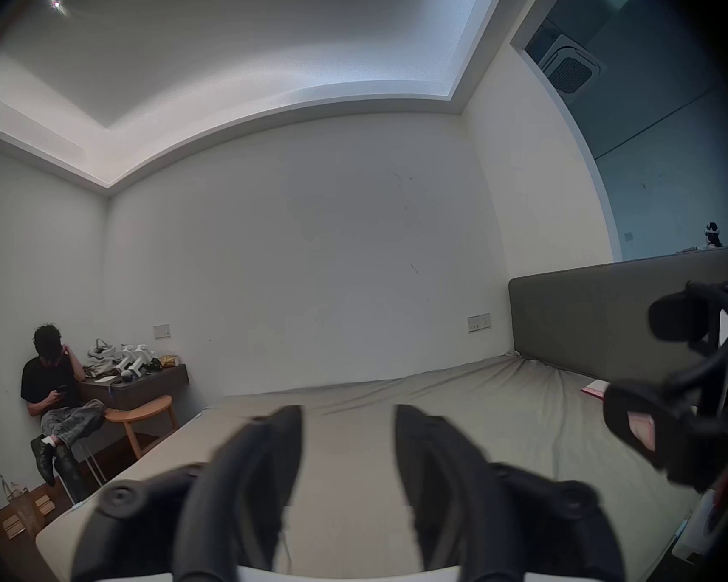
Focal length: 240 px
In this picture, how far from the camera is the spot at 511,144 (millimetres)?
The spot at 511,144 sits about 1146 millimetres away.
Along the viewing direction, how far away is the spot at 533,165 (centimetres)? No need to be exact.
It's about 103 centimetres away.
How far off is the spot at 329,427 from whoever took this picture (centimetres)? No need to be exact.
I'd estimate 90 centimetres.
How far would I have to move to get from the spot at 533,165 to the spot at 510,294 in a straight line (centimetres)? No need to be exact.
Close to 83 centimetres.
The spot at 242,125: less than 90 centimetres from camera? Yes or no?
no
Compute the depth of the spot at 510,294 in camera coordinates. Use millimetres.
It's about 1435 millimetres away.
